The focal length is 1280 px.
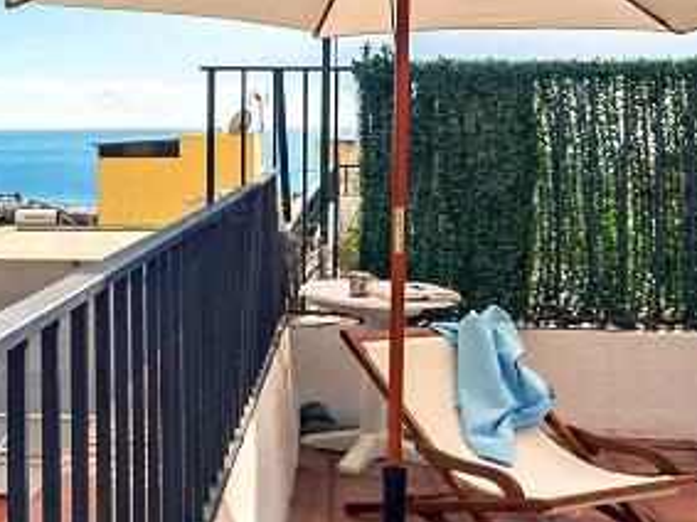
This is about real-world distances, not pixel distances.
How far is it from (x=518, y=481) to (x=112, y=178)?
1569 cm

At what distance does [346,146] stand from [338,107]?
9.49 feet

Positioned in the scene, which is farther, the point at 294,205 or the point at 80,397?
the point at 294,205

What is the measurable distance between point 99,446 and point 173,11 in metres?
2.66

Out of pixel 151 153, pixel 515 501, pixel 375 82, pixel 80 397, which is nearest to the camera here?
pixel 80 397

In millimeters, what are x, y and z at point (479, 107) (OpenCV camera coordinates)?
(600, -736, 6276)

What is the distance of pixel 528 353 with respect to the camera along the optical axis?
6.28m

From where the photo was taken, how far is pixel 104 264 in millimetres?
1917

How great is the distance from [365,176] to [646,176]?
4.34 feet

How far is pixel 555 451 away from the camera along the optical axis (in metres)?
4.48

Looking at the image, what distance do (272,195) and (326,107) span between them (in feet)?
3.95

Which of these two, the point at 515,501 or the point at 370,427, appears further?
the point at 370,427

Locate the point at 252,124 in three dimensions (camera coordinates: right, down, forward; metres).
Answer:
(-0.50, -0.71, 6.67)

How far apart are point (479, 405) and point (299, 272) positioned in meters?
2.02

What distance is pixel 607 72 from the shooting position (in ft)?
20.9

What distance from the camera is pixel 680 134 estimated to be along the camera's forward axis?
640cm

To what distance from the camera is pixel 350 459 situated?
540cm

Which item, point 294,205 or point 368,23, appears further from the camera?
point 294,205

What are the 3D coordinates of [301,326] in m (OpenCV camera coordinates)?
(-0.23, 0.30, 5.96)

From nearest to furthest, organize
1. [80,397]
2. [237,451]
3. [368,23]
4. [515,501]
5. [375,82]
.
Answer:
1. [80,397]
2. [237,451]
3. [515,501]
4. [368,23]
5. [375,82]

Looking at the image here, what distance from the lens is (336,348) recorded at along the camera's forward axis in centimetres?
593

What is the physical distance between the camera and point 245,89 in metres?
6.12

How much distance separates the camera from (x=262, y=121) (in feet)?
21.2
